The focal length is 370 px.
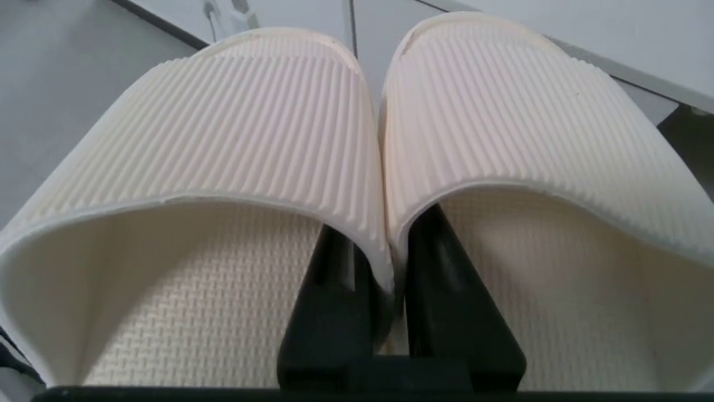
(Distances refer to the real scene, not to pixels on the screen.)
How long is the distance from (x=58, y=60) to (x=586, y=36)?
192.6 cm

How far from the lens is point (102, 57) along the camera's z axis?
4.976 ft

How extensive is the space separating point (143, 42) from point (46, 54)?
1.318ft

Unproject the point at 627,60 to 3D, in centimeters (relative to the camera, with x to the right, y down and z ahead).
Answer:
(20.0, -10.1, 26.4)

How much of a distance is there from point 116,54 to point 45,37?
13.33 inches

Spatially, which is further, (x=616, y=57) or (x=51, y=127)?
(x=51, y=127)

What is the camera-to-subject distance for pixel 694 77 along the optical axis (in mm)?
251

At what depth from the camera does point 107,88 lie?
1.458m

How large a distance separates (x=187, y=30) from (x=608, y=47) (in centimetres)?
154.1

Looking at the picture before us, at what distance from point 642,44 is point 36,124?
1.832 metres

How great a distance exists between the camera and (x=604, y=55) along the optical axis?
10.56 inches

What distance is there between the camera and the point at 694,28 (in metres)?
0.267

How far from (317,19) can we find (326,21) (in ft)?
0.108

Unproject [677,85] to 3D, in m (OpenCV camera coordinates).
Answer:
(0.229, -0.080, 0.256)

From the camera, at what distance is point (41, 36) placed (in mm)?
1556

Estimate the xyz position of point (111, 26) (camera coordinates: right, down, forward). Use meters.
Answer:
(-1.062, -0.754, 1.581)

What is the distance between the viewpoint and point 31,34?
156.1cm

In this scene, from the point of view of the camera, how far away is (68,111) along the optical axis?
141.7cm

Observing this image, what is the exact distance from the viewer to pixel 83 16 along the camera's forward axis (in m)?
1.600
